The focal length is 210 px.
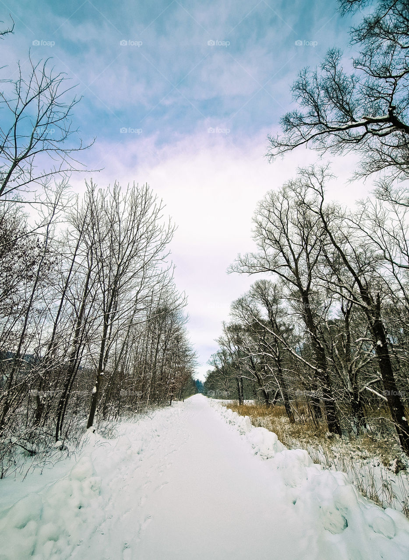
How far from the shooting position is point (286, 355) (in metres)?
15.2

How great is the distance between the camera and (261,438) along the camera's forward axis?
530cm

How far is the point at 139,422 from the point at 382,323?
9622 mm

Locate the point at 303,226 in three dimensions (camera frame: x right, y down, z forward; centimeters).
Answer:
(421, -228, 871)

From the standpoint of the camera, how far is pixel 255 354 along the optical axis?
937 centimetres

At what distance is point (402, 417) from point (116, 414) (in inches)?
429

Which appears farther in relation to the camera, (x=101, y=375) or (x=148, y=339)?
(x=148, y=339)

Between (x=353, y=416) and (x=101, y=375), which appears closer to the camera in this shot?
(x=101, y=375)

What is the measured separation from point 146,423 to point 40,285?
23.3 feet

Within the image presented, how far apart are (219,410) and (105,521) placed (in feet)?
51.6

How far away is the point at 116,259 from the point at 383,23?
7292 mm

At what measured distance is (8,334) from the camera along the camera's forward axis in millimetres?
3115

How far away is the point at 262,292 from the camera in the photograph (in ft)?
47.8

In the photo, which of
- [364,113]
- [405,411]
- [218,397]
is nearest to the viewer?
[364,113]

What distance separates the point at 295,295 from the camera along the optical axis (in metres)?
9.94

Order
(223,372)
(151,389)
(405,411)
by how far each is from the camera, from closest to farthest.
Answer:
(405,411) → (151,389) → (223,372)

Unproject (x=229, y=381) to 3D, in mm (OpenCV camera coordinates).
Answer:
(3992, 16428, 33125)

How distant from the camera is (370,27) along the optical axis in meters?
3.70

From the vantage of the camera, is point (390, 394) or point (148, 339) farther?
point (148, 339)

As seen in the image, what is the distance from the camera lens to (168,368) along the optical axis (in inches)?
792

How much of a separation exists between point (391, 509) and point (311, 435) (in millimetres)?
5920

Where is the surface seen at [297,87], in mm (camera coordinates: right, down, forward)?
(2252, -4691, 4992)

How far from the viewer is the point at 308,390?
854 centimetres
